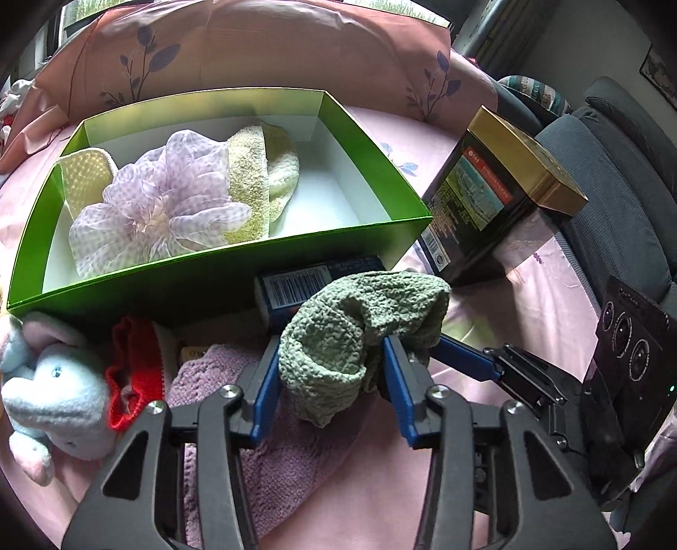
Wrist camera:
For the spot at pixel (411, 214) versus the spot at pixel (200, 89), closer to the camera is the spot at pixel (411, 214).
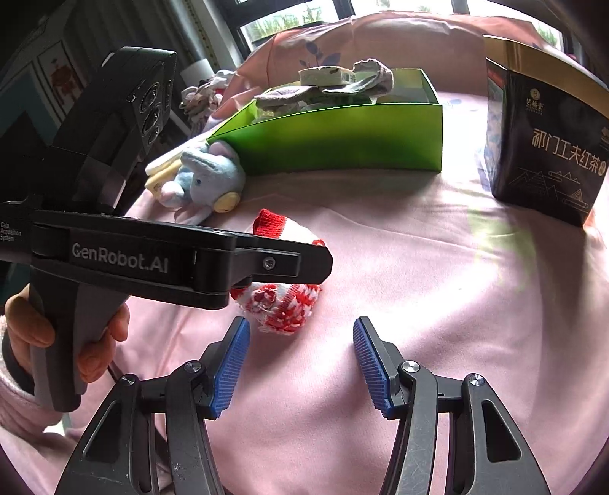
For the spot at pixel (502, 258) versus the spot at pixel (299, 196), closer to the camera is the spot at pixel (502, 258).
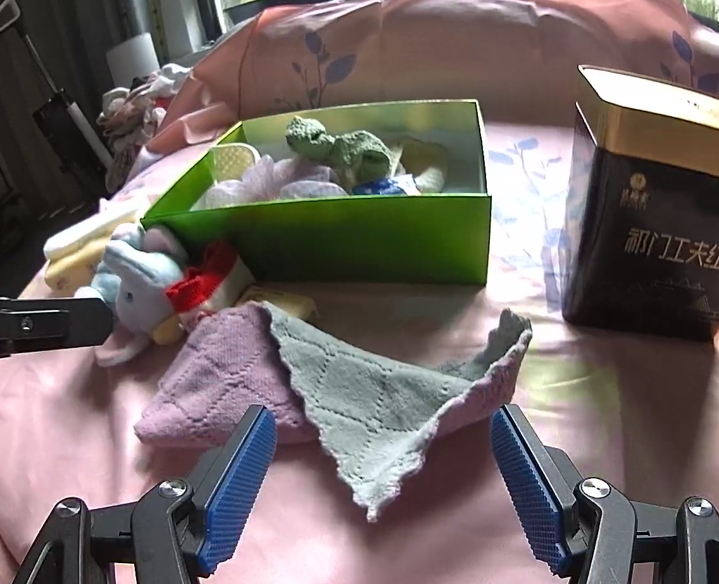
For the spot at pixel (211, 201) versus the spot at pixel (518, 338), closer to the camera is the spot at pixel (518, 338).
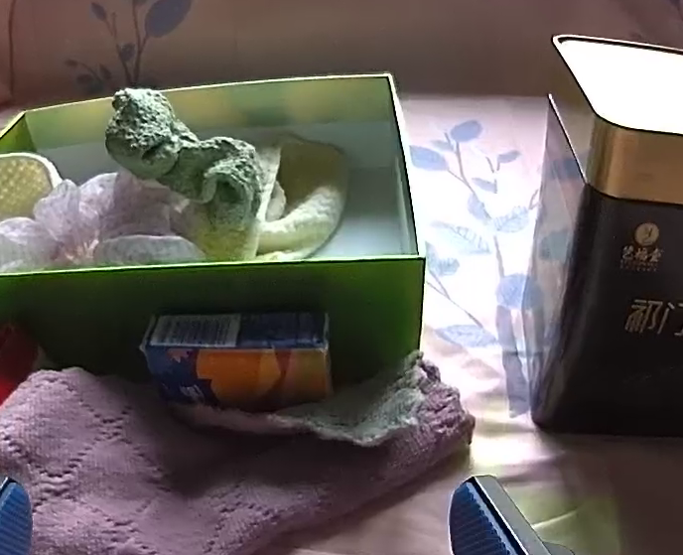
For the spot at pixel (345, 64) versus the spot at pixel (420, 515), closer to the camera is the spot at pixel (420, 515).
